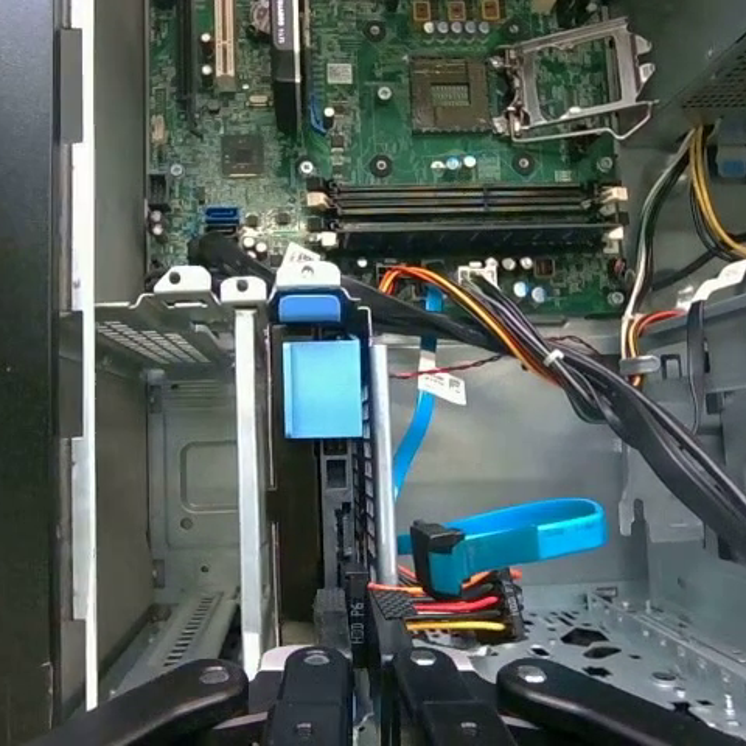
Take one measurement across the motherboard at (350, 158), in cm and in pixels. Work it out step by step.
True size ≈ 24.5 cm
Edge pixels: (149, 158), (616, 158)
Size in pixels = 616 − 149 = 467 px
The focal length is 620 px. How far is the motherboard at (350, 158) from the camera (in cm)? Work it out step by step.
Distance from the camera = focal length × true size / size in pixels = 620 × 24.5 / 467 = 32.5 cm
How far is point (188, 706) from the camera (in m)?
0.098
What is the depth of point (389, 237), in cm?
29.4
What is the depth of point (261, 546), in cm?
16.8
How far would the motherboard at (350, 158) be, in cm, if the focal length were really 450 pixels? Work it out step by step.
Distance from the camera = focal length × true size / size in pixels = 450 × 24.5 / 467 = 23.6 cm
